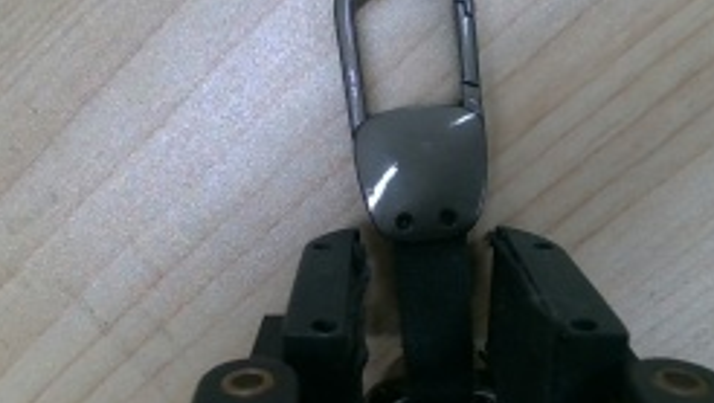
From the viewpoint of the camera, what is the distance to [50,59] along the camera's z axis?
0.11 metres

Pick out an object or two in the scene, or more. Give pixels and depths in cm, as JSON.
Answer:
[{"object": "keychain strap", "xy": [433, 314], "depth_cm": 8.6}]

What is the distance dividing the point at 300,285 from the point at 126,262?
5.1 cm

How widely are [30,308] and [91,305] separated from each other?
0.041 feet

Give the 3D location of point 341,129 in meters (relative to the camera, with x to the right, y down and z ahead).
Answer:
(-0.003, -0.012, 0.108)

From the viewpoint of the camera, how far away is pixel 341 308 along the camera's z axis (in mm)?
74

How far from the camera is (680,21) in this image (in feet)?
0.33

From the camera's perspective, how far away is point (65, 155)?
113 mm

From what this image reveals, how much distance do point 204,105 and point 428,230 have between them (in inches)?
1.87

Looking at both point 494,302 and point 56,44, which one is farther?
point 56,44

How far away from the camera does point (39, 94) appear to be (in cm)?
11.1

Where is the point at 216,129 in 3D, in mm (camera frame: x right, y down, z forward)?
(-24, -12, 110)

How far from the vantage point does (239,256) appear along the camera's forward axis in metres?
0.11

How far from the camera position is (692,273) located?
10.8 centimetres

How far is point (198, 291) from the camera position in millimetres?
116

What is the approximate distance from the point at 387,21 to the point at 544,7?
2.5 cm

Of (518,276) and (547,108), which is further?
(547,108)
